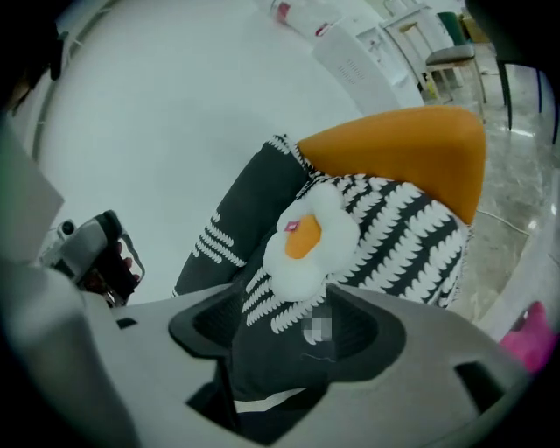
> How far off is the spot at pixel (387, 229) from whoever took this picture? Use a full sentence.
By my estimate, the spot at pixel (387, 229) is 8.8 inches from the camera.
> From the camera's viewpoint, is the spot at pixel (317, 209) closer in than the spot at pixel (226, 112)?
yes
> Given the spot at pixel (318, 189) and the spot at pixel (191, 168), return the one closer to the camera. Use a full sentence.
In the comparison between the spot at pixel (318, 189) and the spot at pixel (191, 168), the closer to the camera is the spot at pixel (318, 189).
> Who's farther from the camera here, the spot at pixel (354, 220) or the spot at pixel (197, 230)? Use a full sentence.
In terms of distance to the camera, between the spot at pixel (354, 220) and the spot at pixel (197, 230) the larger belongs to the spot at pixel (197, 230).
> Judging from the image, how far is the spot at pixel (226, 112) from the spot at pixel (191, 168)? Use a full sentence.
The spot at pixel (226, 112) and the spot at pixel (191, 168) are 12.7 inches apart.
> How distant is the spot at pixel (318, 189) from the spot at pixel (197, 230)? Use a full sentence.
The distance of the spot at pixel (197, 230) from the spot at pixel (318, 189) is about 27.0 inches.
